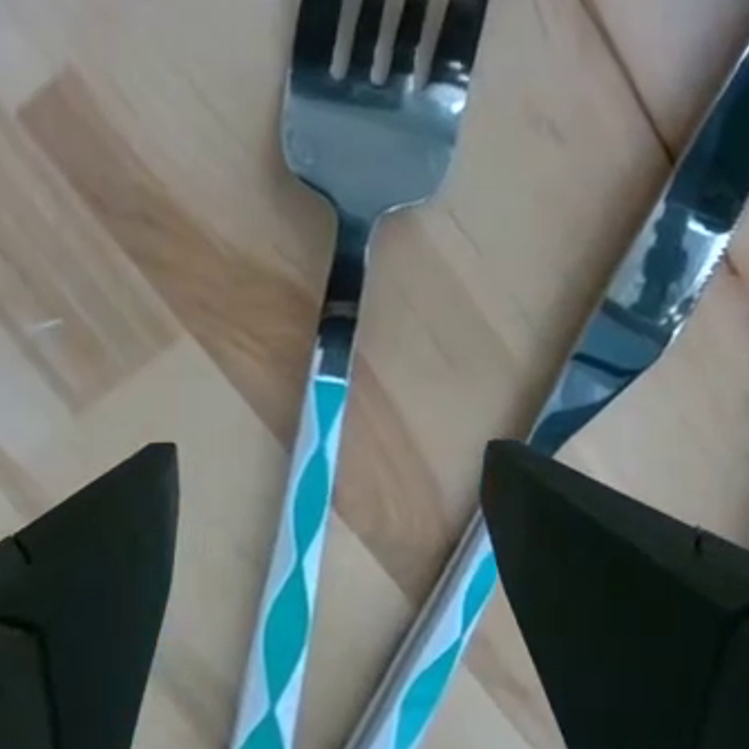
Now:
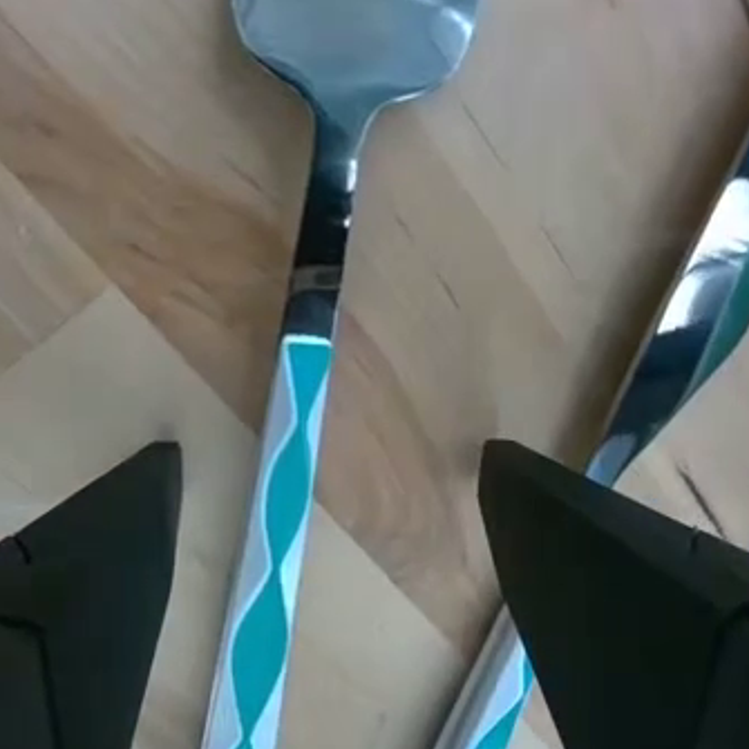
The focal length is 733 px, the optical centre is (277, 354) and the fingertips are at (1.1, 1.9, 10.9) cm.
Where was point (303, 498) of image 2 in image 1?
[323, 505]
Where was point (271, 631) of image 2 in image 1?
[295, 617]
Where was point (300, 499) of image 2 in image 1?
[320, 505]
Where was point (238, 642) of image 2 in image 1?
[267, 627]
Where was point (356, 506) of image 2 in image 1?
[368, 517]
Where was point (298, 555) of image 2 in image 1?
[318, 551]
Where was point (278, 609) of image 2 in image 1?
[301, 598]
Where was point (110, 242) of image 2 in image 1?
[188, 302]
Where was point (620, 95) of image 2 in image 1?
[565, 197]
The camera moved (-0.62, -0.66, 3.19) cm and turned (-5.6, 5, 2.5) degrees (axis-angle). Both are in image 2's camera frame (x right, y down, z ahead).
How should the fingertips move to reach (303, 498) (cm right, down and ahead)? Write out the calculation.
Same point in image 1: (323, 505)
Lens distortion: small
Without the rotation = (323, 505) rotated by (5.6, -5, -2.5) degrees = (264, 431)
Disparity in y = 431 - 498 = -67 px
Pixels from centre = 431 - 354 = 77 px
Depth = (focal length * move down - pixels from centre * move ahead) / disparity = (733 * (-0.66) - 77 * 3.19) / (-67) = (-483.78 - 245.63) / (-67) = -729.41 / (-67) = 10.9 cm
Right of the camera = (x - centre x) * depth / focal length = (303 - 277) * 10.9 / 733 = 0.4 cm
Down from the camera = (y - centre y) * depth / focal length = (498 - 354) * 10.9 / 733 = 2.1 cm
Offset = (right, down, depth) - fingertips = (0.4, 2.1, 10.9) - (1.1, 1.9, 10.9) = (-0.7, 0.2, 0.0) cm
If I closed now, would that point be between the fingertips? yes
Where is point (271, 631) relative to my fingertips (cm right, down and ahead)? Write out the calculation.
Same point in image 1: (295, 617)
Lens distortion: small
Without the rotation = (295, 617) rotated by (5.6, -5, -2.5) degrees = (241, 539)
Disparity in y = 539 - 631 = -92 px
Pixels from centre = 539 - 354 = 185 px
Depth = (focal length * move down - pixels from centre * move ahead) / disparity = (733 * (-0.66) - 185 * 3.19) / (-92) = (-483.78 - 590.15) / (-92) = -1073.93 / (-92) = 11.7 cm
Right of the camera = (x - centre x) * depth / focal length = (271 - 277) * 11.7 / 733 = -0.1 cm
Down from the camera = (y - centre y) * depth / focal length = (631 - 354) * 11.7 / 733 = 4.4 cm
Offset = (right, down, depth) - fingertips = (-0.1, 4.4, 11.7) - (1.1, 1.9, 10.9) = (-1.2, 2.5, 0.8) cm
If I closed now, would that point be between the fingertips? no
